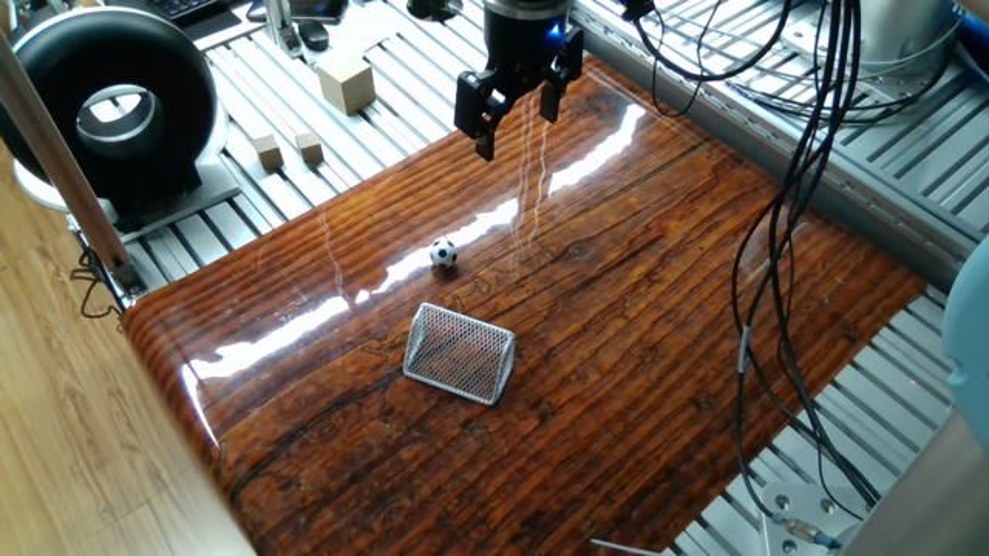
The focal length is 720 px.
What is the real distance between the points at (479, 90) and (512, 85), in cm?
4.0
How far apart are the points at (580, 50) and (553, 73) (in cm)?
4.0
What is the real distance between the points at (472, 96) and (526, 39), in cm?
6.9
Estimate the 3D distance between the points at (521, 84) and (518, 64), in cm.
1.8
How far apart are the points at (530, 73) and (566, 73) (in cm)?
6.6
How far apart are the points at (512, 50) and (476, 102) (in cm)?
5.6
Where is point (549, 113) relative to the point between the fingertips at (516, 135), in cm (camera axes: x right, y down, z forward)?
3.5, -2.5, 1.1
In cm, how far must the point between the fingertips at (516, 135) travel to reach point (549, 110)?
4.5
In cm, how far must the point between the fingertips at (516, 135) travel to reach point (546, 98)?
5.0
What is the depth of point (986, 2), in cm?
34.8
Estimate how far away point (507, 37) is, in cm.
61.6
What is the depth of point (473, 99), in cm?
64.2
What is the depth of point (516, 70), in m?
0.658
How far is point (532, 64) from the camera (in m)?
0.667
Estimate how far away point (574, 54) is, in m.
0.702
